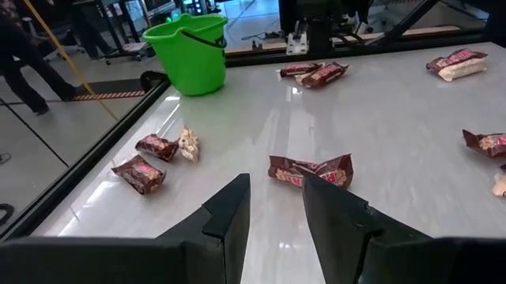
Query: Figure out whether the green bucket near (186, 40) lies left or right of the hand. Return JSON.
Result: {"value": "left"}
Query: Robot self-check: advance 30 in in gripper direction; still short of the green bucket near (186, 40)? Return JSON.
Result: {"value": false}
